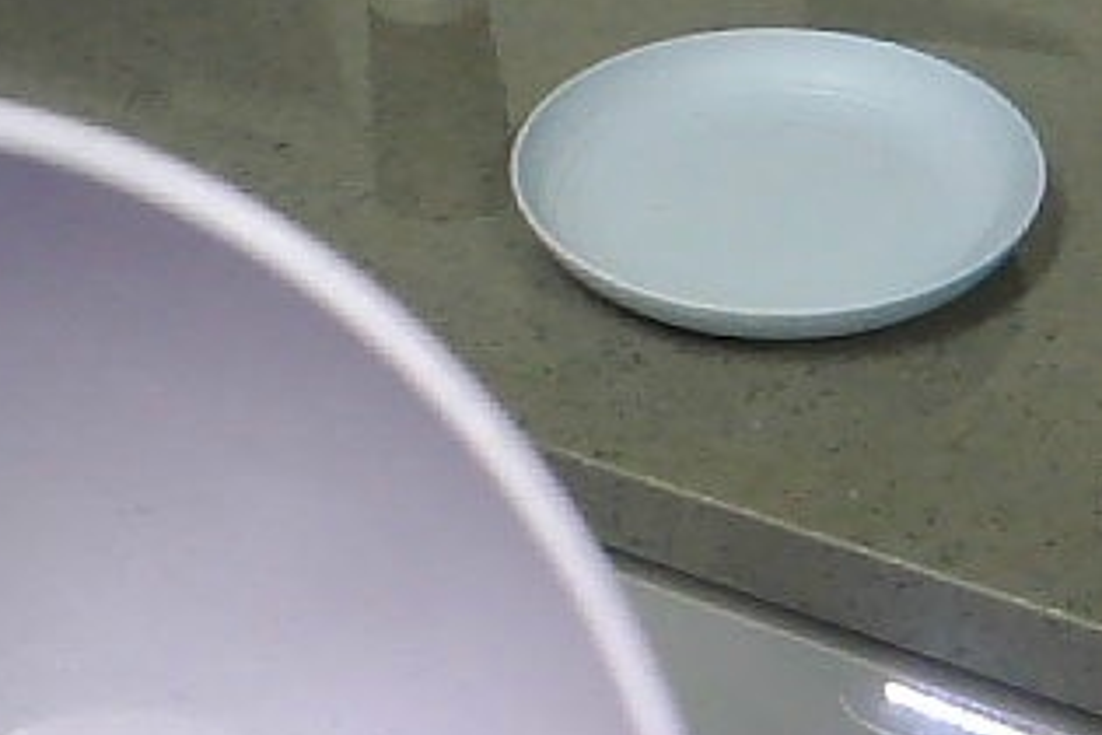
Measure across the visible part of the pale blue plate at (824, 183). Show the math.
True size ~ 21.8 cm
Edges: (516, 183), (1044, 183)
Size in pixels = 1044 - 516 = 528 px
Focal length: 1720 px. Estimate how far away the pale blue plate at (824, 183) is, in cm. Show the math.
Depth = focal length * true size / size in pixels = 1720 * 21.8 / 528 = 71.0 cm
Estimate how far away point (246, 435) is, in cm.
14.1
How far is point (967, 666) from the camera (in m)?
0.608
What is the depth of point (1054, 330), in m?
0.684
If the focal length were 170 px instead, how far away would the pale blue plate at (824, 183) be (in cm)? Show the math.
Depth = focal length * true size / size in pixels = 170 * 21.8 / 528 = 7.0 cm
